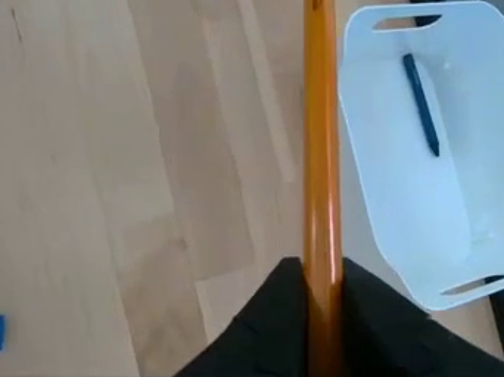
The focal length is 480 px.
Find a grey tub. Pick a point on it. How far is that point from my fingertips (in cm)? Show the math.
Where the fingertips would meet: pixel (312, 287), depth ≈ 10.9 cm
Grey tub: pixel (464, 223), depth ≈ 40.1 cm
Forward = object depth - fingertip depth = 40.1 - 10.9 = 29.2 cm
Right of the fingertips ≈ 15.6 cm
Down from the fingertips ≈ -0.4 cm
Total distance = √(forward² + right² + down²) = √(29.2² + 15.6² + (-0.4)²) = 33.1 cm
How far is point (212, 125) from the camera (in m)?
0.34
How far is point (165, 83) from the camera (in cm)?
33.6
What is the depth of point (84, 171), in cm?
30.9
